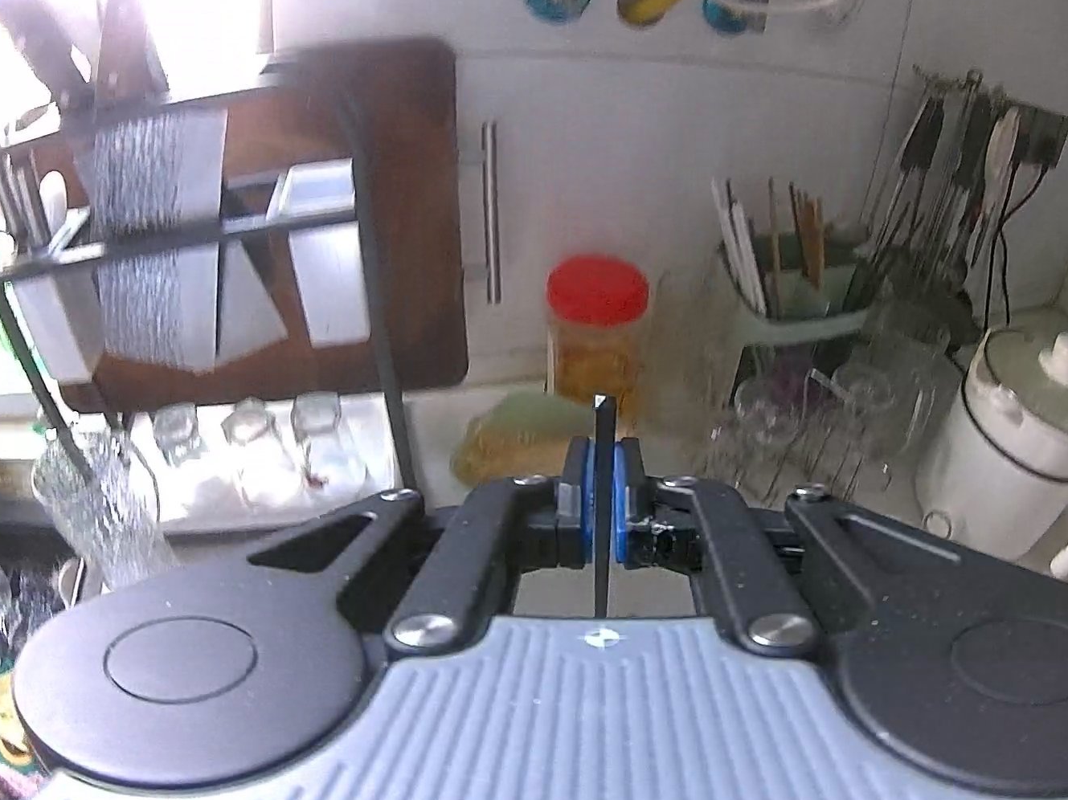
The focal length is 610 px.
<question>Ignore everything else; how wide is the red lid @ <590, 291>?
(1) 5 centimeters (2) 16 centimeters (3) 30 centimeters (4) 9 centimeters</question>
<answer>4</answer>
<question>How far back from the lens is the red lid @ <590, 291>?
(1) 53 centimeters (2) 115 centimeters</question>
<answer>1</answer>
